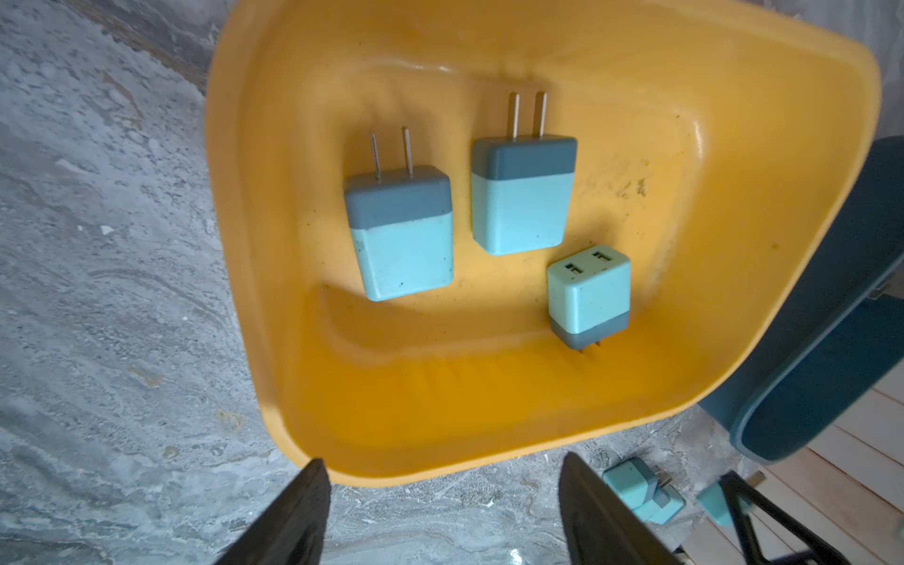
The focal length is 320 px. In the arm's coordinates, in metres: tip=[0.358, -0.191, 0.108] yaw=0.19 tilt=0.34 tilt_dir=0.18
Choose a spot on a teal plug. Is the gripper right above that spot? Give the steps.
Teal plug: pixel (588, 281)
Spot straight below the gripper: (388, 312)
Gap right in the picture ≈ 0.103 m
Gap up in the picture ≈ 0.015 m
Picture right, in the arm's axes = (cos(yaw), sin(yaw)) = (cos(0.19), sin(0.19)) = (0.982, 0.189)
Picture up, in the arm's axes = (-sin(yaw), cos(yaw)) = (-0.189, 0.982)
Move = gap right × picture right + gap up × picture up = 0.103 × (0.982, 0.189) + 0.015 × (-0.189, 0.982) = (0.098, 0.034) m
Target = tip + move = (0.358, -0.191) + (0.098, 0.034) = (0.456, -0.157) m
Length of the move = √(0.098² + 0.034²) = 0.104 m
Lined up (within 0.02 m)? 0.104 ≥ 0.02, so no
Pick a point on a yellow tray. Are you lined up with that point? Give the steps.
Yellow tray: pixel (717, 104)
Spot straight below the gripper: (388, 312)
Gap right in the picture ≈ 0.175 m
Gap up in the picture ≈ 0.094 m
Picture right, in the arm's axes = (cos(yaw), sin(yaw)) = (cos(0.19), sin(0.19)) = (0.982, 0.189)
Picture up, in the arm's axes = (-sin(yaw), cos(yaw)) = (-0.189, 0.982)
Move = gap right × picture right + gap up × picture up = 0.175 × (0.982, 0.189) + 0.094 × (-0.189, 0.982) = (0.154, 0.125) m
Target = tip + move = (0.358, -0.191) + (0.154, 0.125) = (0.512, -0.066) m
Length of the move = √(0.154² + 0.125²) = 0.198 m
Lined up (within 0.02 m)? 0.198 ≥ 0.02, so no
